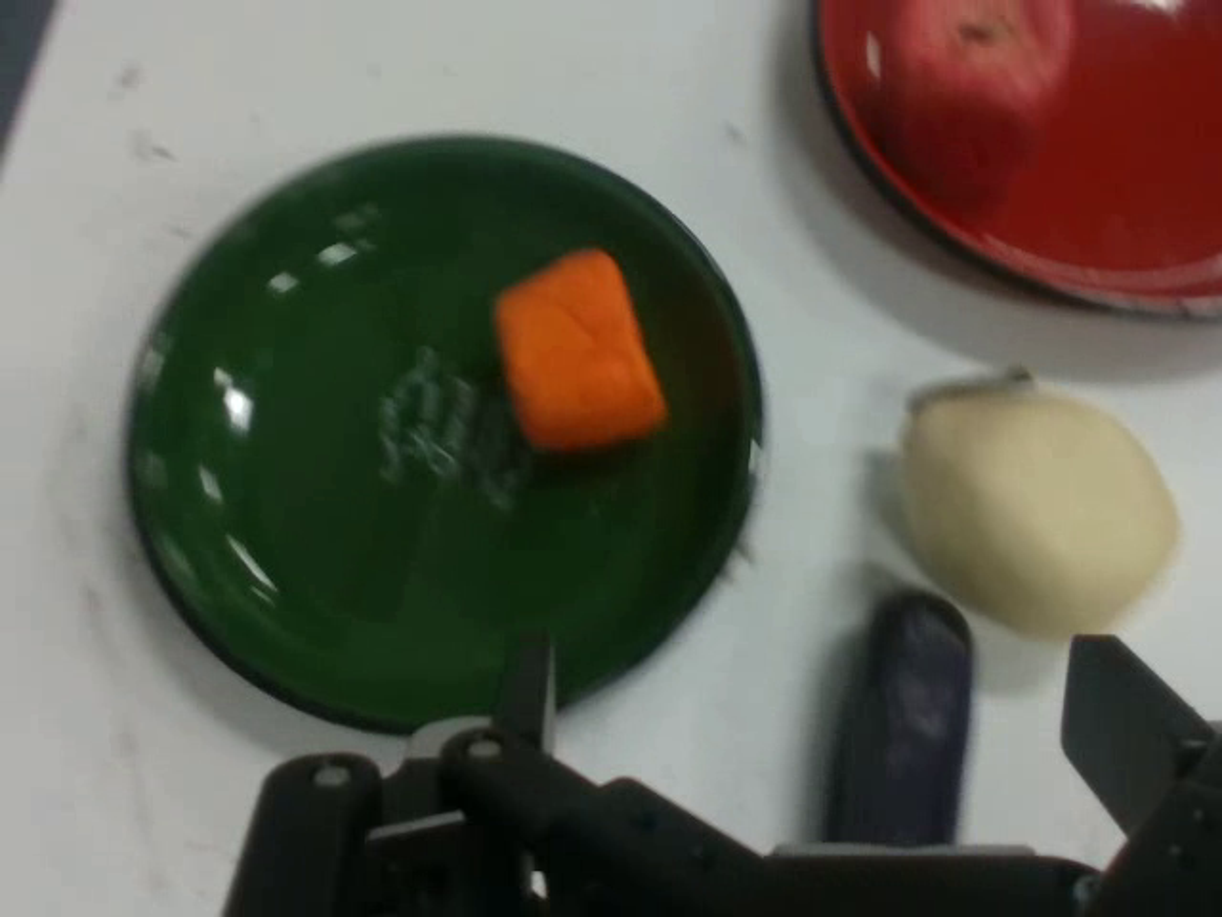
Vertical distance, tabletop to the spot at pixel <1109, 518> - 6 cm
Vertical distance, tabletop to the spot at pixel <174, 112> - 0 cm
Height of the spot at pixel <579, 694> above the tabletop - 2 cm
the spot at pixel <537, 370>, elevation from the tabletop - 5 cm
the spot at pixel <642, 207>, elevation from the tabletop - 3 cm
